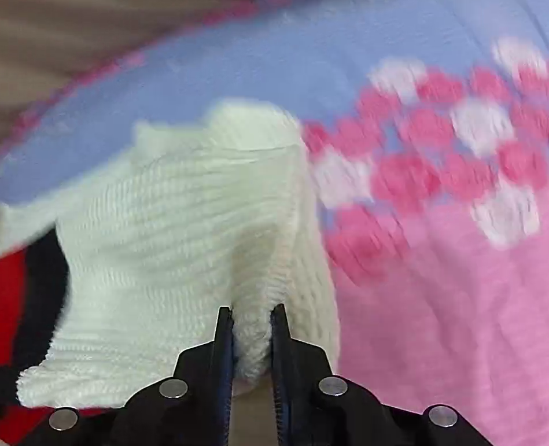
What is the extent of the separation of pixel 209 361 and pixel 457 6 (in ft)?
1.102

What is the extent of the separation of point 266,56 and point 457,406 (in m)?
0.292

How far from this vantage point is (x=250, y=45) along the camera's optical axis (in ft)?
1.020

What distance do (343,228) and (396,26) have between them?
0.208 meters

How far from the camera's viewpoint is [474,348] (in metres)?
0.117

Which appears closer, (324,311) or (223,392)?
(223,392)

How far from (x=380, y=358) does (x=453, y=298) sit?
1.48 inches

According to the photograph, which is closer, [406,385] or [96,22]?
[406,385]

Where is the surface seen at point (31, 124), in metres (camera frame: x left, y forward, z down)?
(0.345, 0.416, -0.143)

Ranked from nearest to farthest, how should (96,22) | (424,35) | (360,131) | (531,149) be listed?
(531,149)
(360,131)
(424,35)
(96,22)

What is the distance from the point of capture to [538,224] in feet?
0.420

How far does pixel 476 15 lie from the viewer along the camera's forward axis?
0.238 m

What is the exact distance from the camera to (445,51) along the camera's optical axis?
0.743ft

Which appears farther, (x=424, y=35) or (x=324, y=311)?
(x=424, y=35)

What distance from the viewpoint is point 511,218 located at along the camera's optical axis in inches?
5.30

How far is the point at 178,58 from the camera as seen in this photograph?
345 mm

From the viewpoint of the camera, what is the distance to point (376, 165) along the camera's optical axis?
174 millimetres

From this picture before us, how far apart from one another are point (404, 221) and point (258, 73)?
192mm

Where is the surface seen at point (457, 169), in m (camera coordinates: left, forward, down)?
(-0.088, 0.156, -0.026)

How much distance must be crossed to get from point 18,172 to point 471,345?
1.528 feet

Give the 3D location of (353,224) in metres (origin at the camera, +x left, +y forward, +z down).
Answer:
(-0.036, 0.162, 0.001)

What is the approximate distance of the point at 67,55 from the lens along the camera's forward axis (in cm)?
40.8

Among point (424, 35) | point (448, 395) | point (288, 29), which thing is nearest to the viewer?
point (448, 395)
